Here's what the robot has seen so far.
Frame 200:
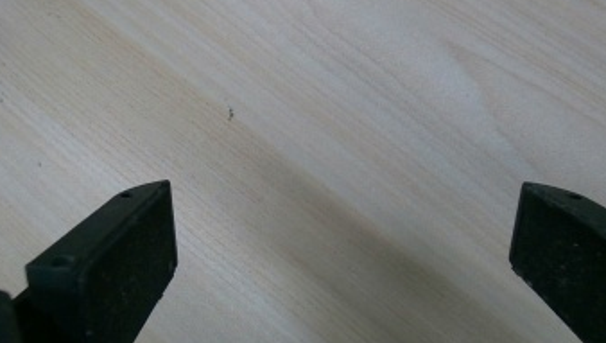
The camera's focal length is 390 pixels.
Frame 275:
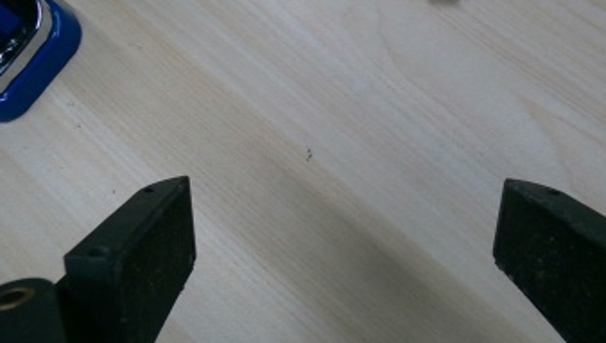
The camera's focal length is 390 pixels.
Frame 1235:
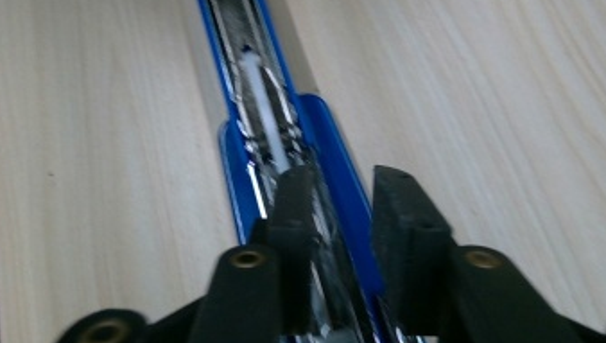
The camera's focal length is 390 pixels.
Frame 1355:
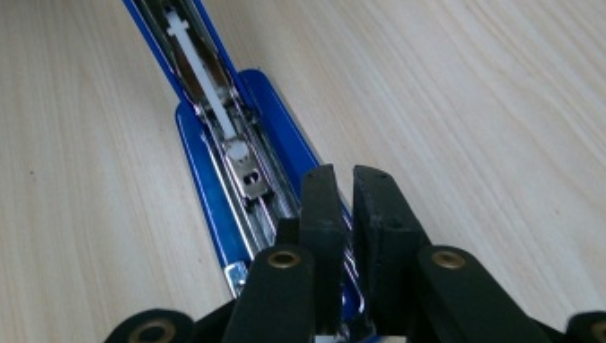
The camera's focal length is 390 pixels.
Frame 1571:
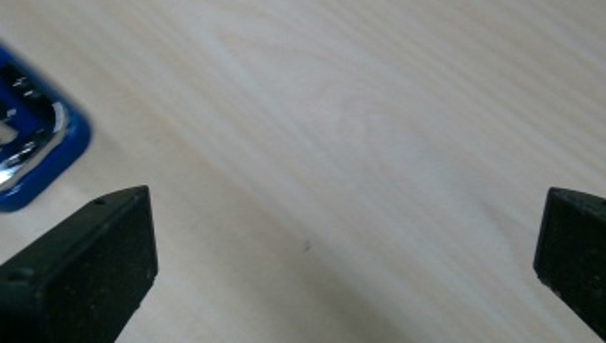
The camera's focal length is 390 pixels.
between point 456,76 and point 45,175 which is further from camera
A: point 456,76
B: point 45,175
A
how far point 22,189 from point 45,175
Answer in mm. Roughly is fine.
10 mm
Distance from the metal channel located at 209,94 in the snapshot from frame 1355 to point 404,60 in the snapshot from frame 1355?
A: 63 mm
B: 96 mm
B
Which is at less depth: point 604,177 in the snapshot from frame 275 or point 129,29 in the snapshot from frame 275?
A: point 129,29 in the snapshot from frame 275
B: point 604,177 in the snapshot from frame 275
B
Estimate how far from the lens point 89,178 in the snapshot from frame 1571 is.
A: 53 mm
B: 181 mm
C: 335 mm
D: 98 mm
B
